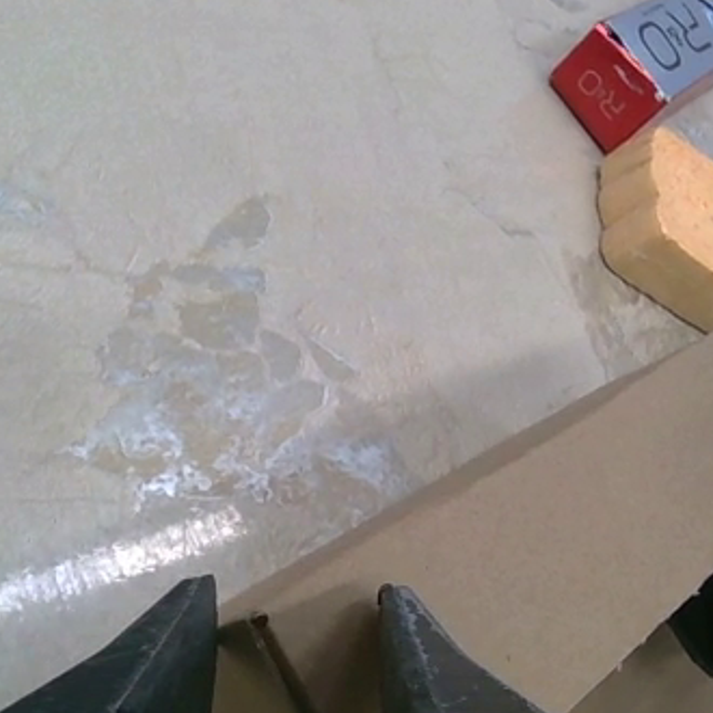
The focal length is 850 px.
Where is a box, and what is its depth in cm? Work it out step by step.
Location: (657, 55)
Edges: (640, 7), (695, 94)
Apparent size = √((695 - 640)² + (94 - 7)²) = 103 px
Actual size ≈ 4.9 cm
Distance = focal length · actual size / apparent size = 850 · 4.9 / 103 = 40.4 cm
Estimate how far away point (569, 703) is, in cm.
16.3
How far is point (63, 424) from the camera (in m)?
0.227
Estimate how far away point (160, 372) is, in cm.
24.7
